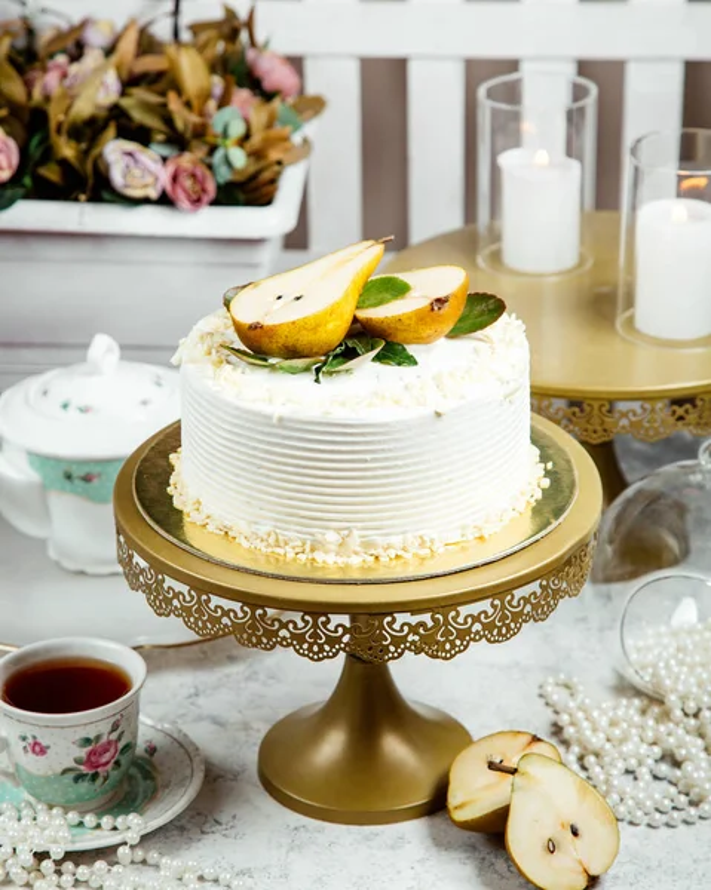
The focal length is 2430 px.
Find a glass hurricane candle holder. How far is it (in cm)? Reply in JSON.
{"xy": [535, 171], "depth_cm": 185.7}
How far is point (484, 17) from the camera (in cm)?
215.9
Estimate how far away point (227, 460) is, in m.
1.404
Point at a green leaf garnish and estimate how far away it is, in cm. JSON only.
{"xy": [478, 313], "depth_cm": 144.3}
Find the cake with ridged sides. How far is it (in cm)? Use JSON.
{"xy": [358, 439], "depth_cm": 135.8}
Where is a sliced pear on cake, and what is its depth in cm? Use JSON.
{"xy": [305, 304], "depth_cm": 138.8}
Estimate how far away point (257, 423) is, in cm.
137.4
